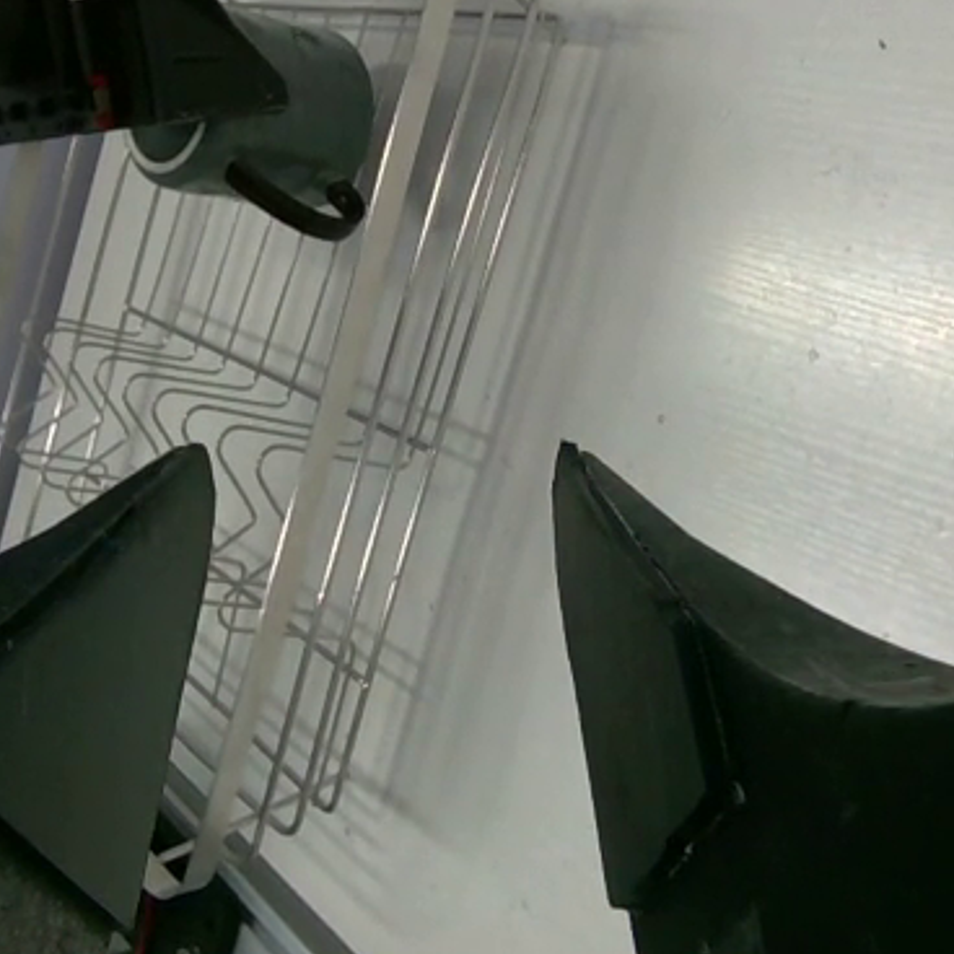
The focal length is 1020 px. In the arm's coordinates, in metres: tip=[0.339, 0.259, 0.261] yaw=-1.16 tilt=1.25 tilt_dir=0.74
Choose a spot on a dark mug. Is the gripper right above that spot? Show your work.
Dark mug: pixel (294, 162)
Where the gripper would land: (946, 535)
Offset right in the picture ≈ -0.233 m
Offset up in the picture ≈ 0.172 m
Picture right, in the arm's axes = (cos(yaw), sin(yaw)) = (cos(-1.16), sin(-1.16)) = (0.399, -0.917)
Picture up, in the arm's axes = (-sin(yaw), cos(yaw)) = (0.917, 0.399)
Move = offset right * picture right + offset up * picture up = -0.233 * (0.399, -0.917) + 0.172 * (0.917, 0.399) = (0.065, 0.282) m
Target = tip + move = (0.339, 0.259) + (0.065, 0.282) = (0.404, 0.541) m
Length of the move = sqrt(0.065^2 + 0.282^2) = 0.289 m
Lined up (within 0.02 m)? 0.289 >= 0.02, so no
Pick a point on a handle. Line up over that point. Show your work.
Handle: pixel (247, 182)
Where the gripper would land: (946, 535)
Offset right in the picture ≈ -0.236 m
Offset up in the picture ≈ 0.156 m
Picture right, in the arm's axes = (cos(yaw), sin(yaw)) = (cos(-1.16), sin(-1.16)) = (0.399, -0.917)
Picture up, in the arm's axes = (-sin(yaw), cos(yaw)) = (0.917, 0.399)
Move = offset right * picture right + offset up * picture up = -0.236 * (0.399, -0.917) + 0.156 * (0.917, 0.399) = (0.049, 0.279) m
Target = tip + move = (0.339, 0.259) + (0.049, 0.279) = (0.388, 0.538) m
Length of the move = sqrt(0.049^2 + 0.279^2) = 0.283 m
Lined up before the move (within 0.02 m)? 0.283 >= 0.02, so no
